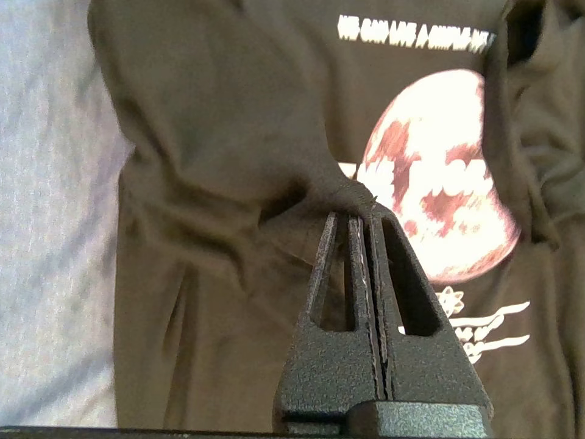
1. Could you estimate how far point (x=327, y=39) is from the camera?
Around 21.7 cm
2. Can you tell how far point (x=52, y=89) is from the camera?
Around 19.0 cm
3. Given point (x=535, y=131) and point (x=81, y=272), return the one closer to the camera.
Point (x=81, y=272)
4. In this image, is point (x=0, y=40) over 10 cm away from the camera?
Yes
5. From this vantage point, how far off is point (x=341, y=32)?
Around 21.9 cm
